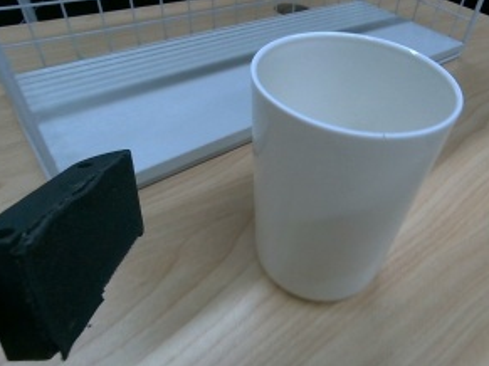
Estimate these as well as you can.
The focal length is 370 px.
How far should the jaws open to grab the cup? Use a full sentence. The cup has a width of 6.3cm.
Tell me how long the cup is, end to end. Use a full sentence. The object referred to as the cup is roughly 11.6cm long.
